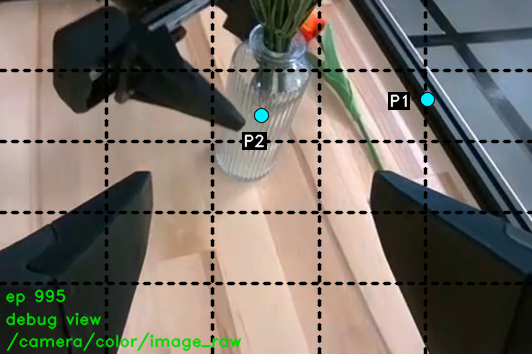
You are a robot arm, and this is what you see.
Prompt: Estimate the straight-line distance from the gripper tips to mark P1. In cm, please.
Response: 33.7 cm

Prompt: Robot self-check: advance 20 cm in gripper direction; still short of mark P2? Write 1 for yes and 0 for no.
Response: 0

